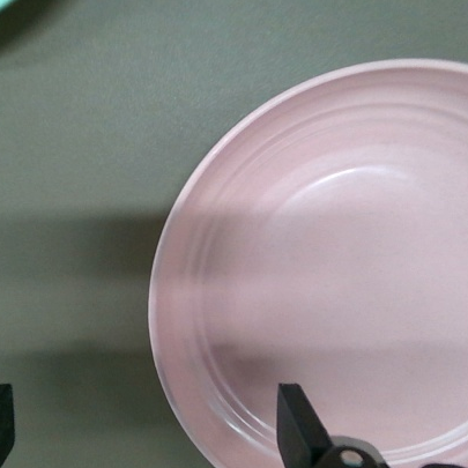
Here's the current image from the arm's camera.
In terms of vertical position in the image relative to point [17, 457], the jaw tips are further up.
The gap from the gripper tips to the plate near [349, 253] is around 0.106 m.
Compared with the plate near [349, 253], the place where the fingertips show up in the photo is lower.
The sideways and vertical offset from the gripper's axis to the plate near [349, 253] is 0.088 m to the right and 0.046 m up.
